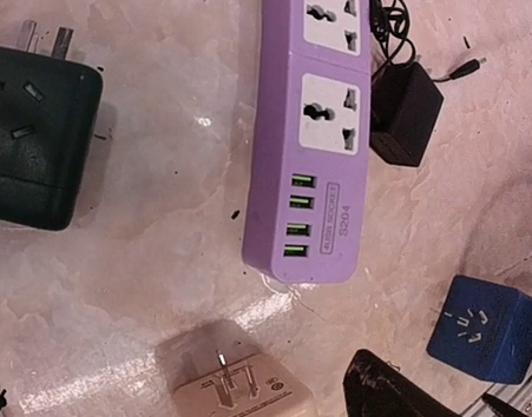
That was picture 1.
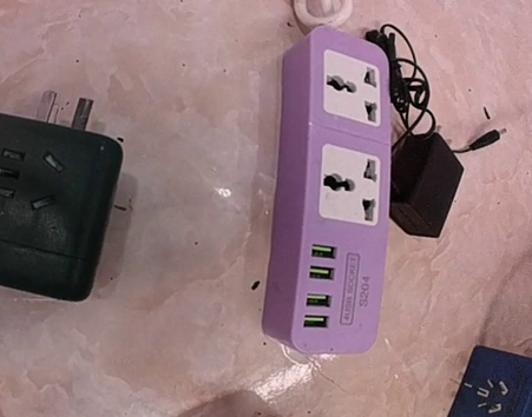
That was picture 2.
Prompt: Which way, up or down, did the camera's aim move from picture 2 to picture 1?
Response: down

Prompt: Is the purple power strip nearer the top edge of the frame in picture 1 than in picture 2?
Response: yes

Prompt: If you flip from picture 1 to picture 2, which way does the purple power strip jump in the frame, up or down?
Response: down

